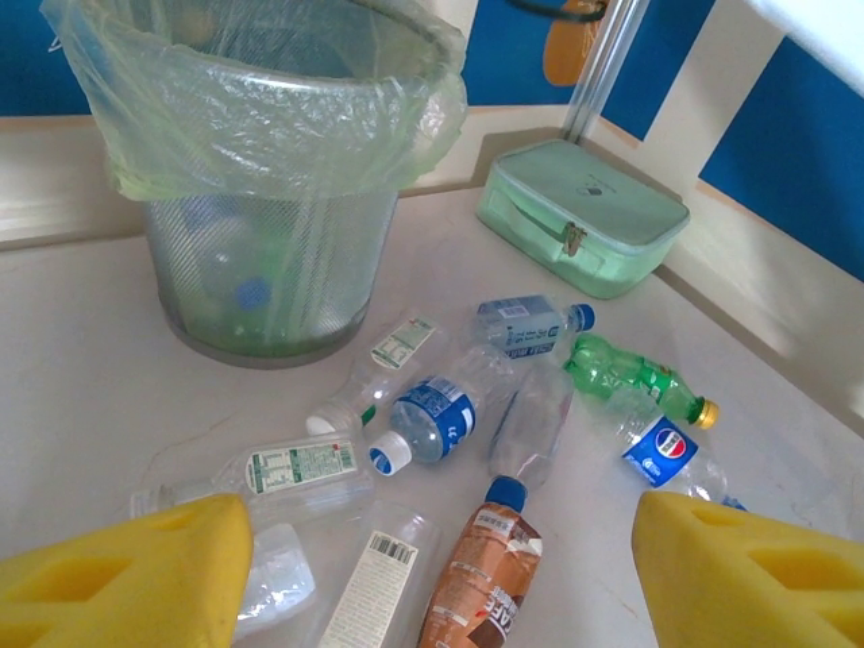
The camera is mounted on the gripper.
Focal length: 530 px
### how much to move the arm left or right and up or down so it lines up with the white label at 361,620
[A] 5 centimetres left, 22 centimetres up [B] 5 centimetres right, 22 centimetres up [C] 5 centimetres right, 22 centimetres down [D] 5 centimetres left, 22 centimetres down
D

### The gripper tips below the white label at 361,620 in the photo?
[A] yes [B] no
B

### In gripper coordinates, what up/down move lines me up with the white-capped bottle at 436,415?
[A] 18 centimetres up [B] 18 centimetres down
B

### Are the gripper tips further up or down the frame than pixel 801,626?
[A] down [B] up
B

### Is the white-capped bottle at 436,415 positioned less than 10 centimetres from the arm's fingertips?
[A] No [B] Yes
A

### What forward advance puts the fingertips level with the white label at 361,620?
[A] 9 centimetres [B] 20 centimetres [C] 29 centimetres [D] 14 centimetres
D

